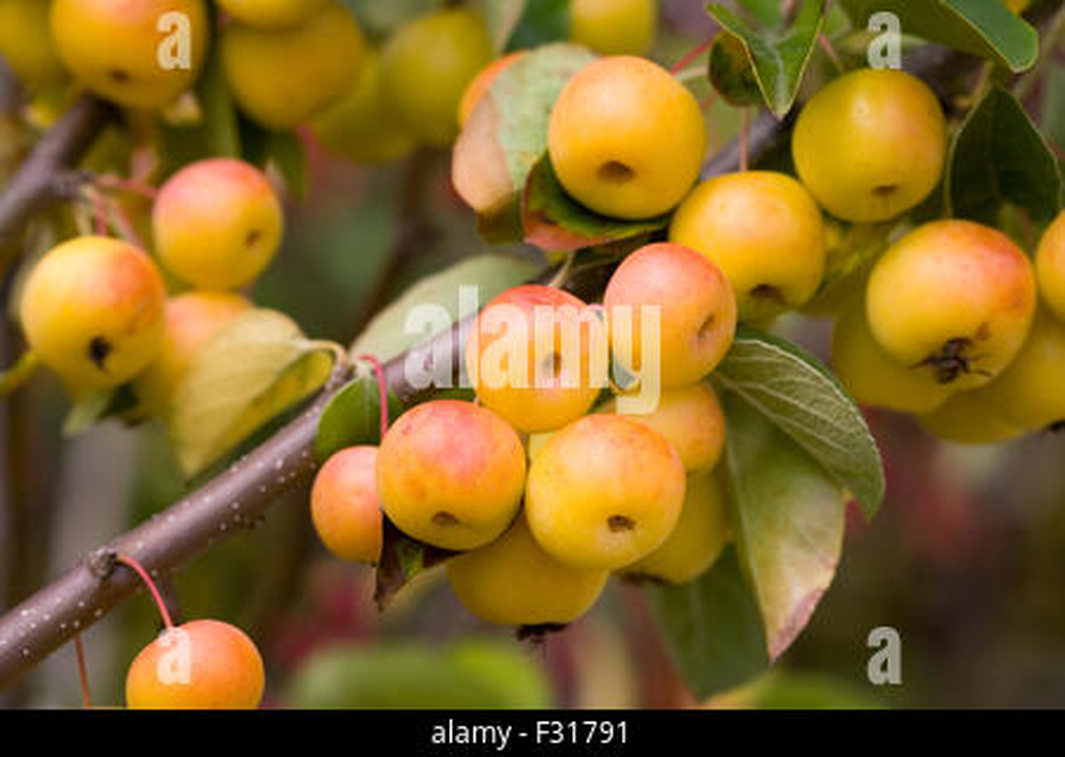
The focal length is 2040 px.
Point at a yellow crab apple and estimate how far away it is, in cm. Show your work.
Position in the image: (952, 301)
Edges: (867, 301), (1035, 303)
Size in pixels = sqrt((1035 - 867)^2 + (303 - 301)^2) = 168 px
Physical size: about 2.9 cm
Distance = focal length * physical size / size in pixels = 2040 * 2.9 / 168 = 35.2 cm
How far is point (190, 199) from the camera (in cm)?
41.3
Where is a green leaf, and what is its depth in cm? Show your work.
Position in the image: (779, 521)
Edges: (741, 398), (801, 630)
Size in pixels = sqrt((801 - 741)^2 + (630 - 398)^2) = 240 px
Physical size: about 4.3 cm
Distance = focal length * physical size / size in pixels = 2040 * 4.3 / 240 = 36.5 cm
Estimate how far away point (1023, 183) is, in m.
0.369
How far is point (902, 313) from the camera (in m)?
0.350
